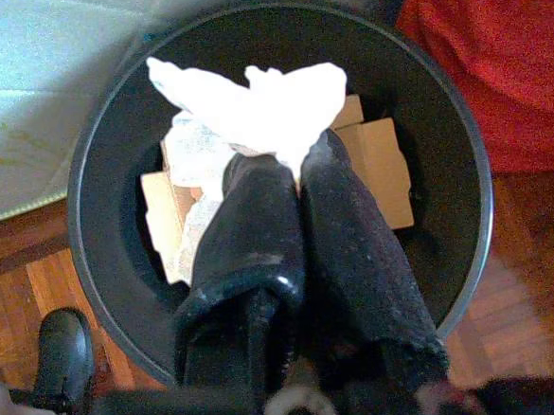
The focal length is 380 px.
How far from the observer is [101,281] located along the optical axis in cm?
27.2

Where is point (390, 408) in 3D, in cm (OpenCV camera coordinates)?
(1.5, 2.6, 4.9)

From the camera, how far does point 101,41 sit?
283 millimetres

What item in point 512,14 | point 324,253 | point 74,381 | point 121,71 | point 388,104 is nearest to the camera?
point 324,253

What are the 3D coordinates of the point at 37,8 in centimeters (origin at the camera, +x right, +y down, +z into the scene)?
(-14.5, -12.1, 23.1)

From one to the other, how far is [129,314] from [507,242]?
1.798ft

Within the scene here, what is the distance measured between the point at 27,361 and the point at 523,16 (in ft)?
2.235

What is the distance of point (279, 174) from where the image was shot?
2.63 inches

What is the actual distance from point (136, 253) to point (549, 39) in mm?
338

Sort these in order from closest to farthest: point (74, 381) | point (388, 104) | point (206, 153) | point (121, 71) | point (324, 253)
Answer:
1. point (324, 253)
2. point (206, 153)
3. point (121, 71)
4. point (388, 104)
5. point (74, 381)

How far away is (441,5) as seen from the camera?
265 mm

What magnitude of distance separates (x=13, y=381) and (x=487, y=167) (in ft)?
2.128

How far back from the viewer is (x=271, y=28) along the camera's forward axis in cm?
30.0

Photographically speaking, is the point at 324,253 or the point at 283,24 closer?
the point at 324,253

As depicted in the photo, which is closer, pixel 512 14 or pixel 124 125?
pixel 512 14

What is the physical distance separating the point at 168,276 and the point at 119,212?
0.231 feet

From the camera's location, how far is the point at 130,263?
0.318 meters

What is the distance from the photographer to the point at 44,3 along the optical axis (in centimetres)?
23.1

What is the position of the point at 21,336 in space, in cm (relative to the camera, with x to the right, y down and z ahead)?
(-36.7, 18.5, 55.2)

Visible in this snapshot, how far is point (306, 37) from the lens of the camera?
310 millimetres

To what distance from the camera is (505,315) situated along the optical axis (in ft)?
1.860

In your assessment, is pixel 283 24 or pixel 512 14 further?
pixel 283 24

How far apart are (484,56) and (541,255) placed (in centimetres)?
43.5
